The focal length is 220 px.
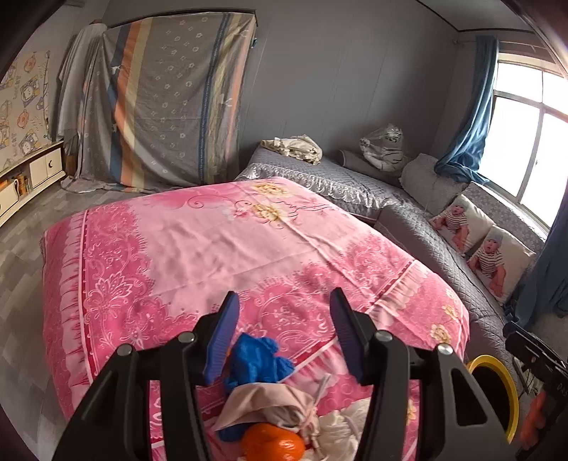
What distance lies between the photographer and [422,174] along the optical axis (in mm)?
1753

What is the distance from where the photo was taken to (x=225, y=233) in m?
0.405

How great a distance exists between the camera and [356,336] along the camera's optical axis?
7.9 centimetres

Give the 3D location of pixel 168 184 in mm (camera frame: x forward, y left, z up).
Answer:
(1654, 1006, 489)

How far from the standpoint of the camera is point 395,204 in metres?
1.403

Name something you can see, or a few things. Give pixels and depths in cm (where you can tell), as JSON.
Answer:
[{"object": "low cabinet", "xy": [31, 178]}, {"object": "grey corner sofa", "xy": [419, 227], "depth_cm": 113.3}, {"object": "orange peel", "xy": [273, 444]}, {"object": "beige wad", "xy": [269, 404], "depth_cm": 14.5}, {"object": "yellow-rimmed bin", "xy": [511, 393]}, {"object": "pink flowered bedspread", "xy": [219, 249], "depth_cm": 36.4}]

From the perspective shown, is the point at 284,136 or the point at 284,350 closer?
the point at 284,350

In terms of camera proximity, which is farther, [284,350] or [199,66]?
[199,66]

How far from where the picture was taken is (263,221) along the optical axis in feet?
1.548

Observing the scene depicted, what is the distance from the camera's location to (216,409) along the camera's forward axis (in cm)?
15.8

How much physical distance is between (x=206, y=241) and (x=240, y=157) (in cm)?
193.4

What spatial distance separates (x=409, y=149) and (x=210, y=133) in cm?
205.0

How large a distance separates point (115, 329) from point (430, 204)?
207.2 centimetres

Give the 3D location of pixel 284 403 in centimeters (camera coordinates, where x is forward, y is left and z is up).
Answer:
(14.5, 0.0, -13.5)

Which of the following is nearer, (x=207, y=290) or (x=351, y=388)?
(x=351, y=388)

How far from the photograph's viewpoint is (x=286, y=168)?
1300 millimetres

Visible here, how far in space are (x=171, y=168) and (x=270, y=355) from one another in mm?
1823

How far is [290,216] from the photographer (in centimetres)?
51.8
